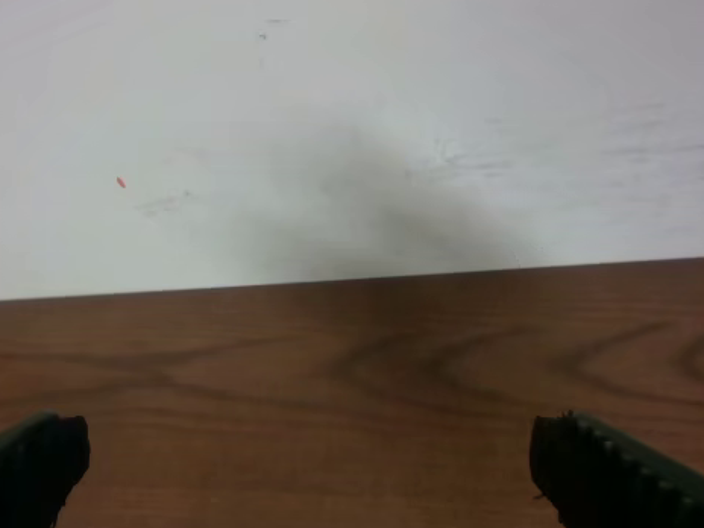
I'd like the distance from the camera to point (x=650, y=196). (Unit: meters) 0.420 m
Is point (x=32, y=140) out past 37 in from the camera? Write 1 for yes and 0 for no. 0
